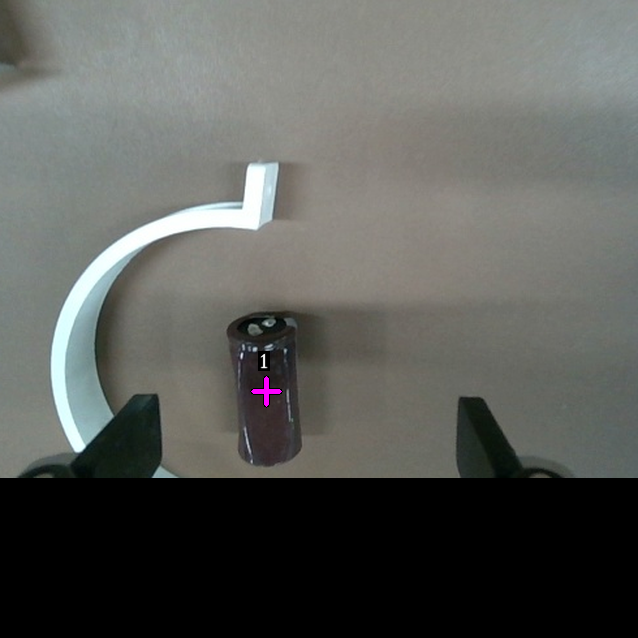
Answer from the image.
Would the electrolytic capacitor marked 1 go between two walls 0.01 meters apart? no
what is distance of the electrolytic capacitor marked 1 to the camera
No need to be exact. The camera is 0.21 meters from the electrolytic capacitor marked 1.
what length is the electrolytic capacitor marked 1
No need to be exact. Somewhere around 0.07 meters.
